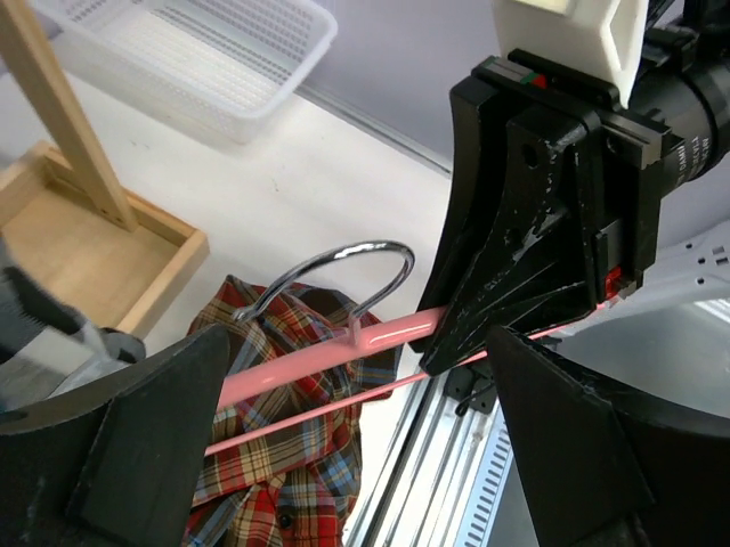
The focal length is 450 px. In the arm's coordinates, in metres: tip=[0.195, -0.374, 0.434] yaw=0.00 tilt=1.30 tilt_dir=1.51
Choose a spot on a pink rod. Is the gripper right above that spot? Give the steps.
Pink rod: pixel (308, 365)
Spot straight below the gripper: (336, 364)
Gap right in the picture ≈ -0.012 m
Gap up in the picture ≈ -0.001 m
Picture right, in the arm's axes = (cos(yaw), sin(yaw)) = (cos(0.00), sin(0.00)) = (1.000, 0.000)
Picture up, in the arm's axes = (-sin(yaw), cos(yaw)) = (0.000, 1.000)
Move = gap right * picture right + gap up * picture up = -0.012 * (1.000, 0.000) + (-0.001) * (0.000, 1.000) = (-0.012, -0.001) m
Target = tip + move = (0.195, -0.374) + (-0.012, -0.001) = (0.183, -0.375) m
Distance to move = sqrt((-0.012)^2 + (-0.001)^2) = 0.012 m
Lined up (within 0.02 m)? 0.012 < 0.02, so yes
